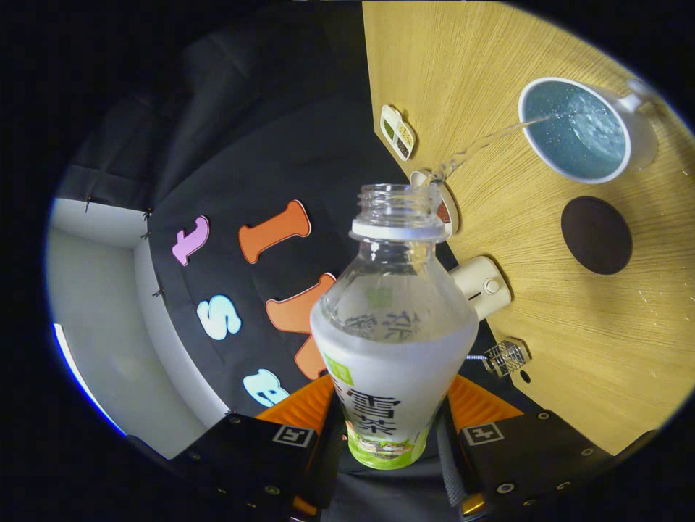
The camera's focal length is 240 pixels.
- Is point (230, 420) more remote from the camera than the black cloth wall seen at (267, 137)?
A: Yes
B: No
- B
- Nearer to camera: the bottle seen at (395, 341), or point (301, 381)?
A: the bottle seen at (395, 341)
B: point (301, 381)
- A
- Next: point (457, 222) or point (425, 229), which is closer to the camera?
A: point (457, 222)
B: point (425, 229)
- B
